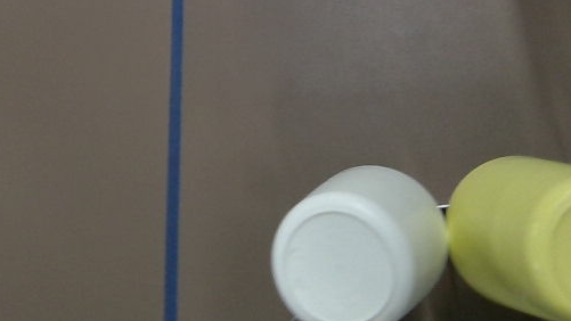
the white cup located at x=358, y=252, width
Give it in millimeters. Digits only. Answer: 57
